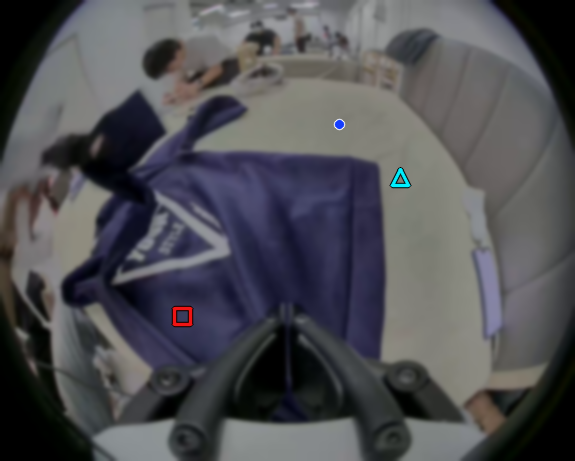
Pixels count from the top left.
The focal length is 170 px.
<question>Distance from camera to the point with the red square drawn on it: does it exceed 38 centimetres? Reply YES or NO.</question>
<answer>NO.</answer>
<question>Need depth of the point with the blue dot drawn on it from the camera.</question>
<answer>35.0 centimetres.</answer>
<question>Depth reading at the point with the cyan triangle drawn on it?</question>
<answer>25.9 centimetres.</answer>
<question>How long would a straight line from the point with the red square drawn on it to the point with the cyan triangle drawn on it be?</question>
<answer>40.2 centimetres.</answer>
